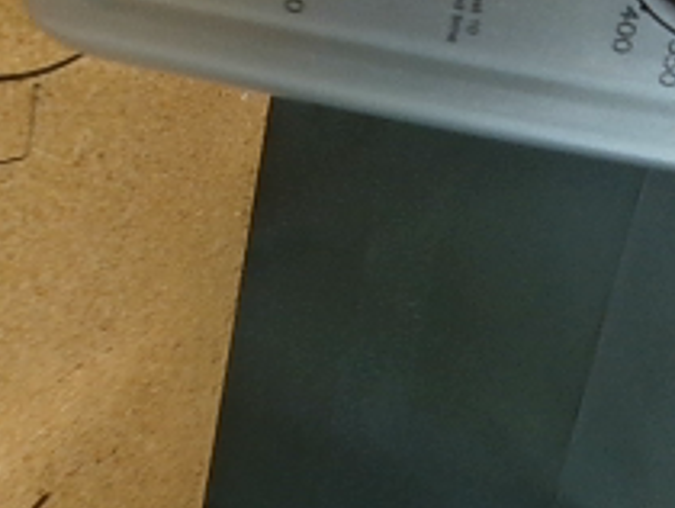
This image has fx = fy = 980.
* **measured depth of pixel (20, 133) (centimeters):** 30
* **pixel (609, 294) camera distance (centimeters):** 48
* **pixel (509, 339) range from camera (centimeters):** 50
* **camera depth of pixel (599, 107) (centimeters):** 14
